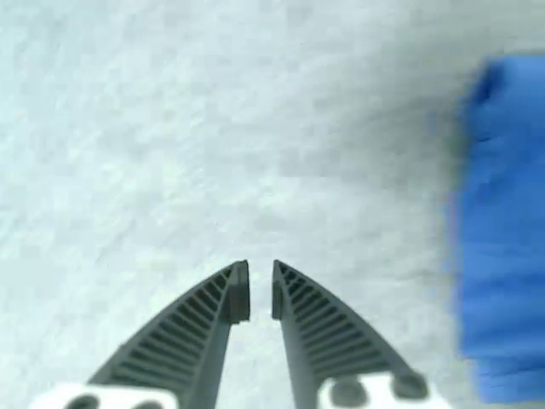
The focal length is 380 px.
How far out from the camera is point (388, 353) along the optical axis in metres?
0.087

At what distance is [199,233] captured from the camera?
269mm

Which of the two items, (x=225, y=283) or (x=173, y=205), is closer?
(x=225, y=283)

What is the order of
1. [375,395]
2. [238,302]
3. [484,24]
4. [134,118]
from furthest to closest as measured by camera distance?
[134,118] → [484,24] → [238,302] → [375,395]

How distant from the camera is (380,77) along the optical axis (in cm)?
24.2

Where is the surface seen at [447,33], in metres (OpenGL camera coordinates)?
(0.108, 0.105, -0.236)

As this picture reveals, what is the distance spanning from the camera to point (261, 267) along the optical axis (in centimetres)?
26.4

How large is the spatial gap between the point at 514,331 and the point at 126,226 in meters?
0.262

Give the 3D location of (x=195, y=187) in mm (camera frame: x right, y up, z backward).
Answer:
(-53, 12, -267)

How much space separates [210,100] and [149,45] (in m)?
0.058

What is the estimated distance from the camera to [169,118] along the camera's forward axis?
267mm

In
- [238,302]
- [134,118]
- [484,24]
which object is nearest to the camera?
[238,302]

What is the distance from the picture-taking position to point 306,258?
25.8cm

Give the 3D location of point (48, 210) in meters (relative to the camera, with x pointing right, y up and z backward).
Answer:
(-0.166, -0.004, -0.287)

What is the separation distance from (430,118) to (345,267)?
10.8 cm

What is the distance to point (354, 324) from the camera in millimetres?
97

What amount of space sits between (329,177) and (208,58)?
0.115 metres

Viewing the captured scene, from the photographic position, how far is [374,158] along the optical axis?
24.5 centimetres

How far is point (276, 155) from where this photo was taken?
10.07 inches

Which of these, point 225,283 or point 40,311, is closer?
point 225,283

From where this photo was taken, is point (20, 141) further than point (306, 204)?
Yes

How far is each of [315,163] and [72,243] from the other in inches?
7.39

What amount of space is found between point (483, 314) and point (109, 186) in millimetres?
262
